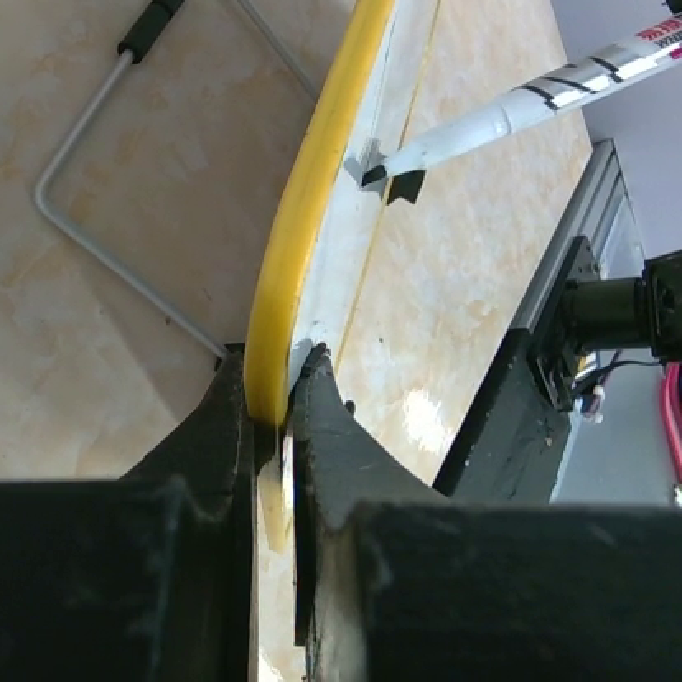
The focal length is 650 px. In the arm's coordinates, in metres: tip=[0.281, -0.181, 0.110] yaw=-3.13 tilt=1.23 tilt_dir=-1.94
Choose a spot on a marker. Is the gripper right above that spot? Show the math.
Marker: pixel (638, 56)
Where the gripper would land: (66, 385)
Error right in the picture: about 0.042 m
Error up in the picture: about 0.068 m
Picture right, in the arm's axes = (cos(yaw), sin(yaw)) = (cos(-3.13), sin(-3.13)) = (-1.000, -0.012)
Picture up, in the arm's axes = (-sin(yaw), cos(yaw)) = (0.012, -1.000)
Move = error right * picture right + error up * picture up = 0.042 * (-1.000, -0.012) + 0.068 * (0.012, -1.000) = (-0.041, -0.069) m
Target = tip + move = (0.281, -0.181) + (-0.041, -0.069) = (0.240, -0.250) m
Distance to move = sqrt((-0.041)^2 + (-0.069)^2) = 0.080 m
Lined up (within 0.02 m)? 0.080 >= 0.02, so no
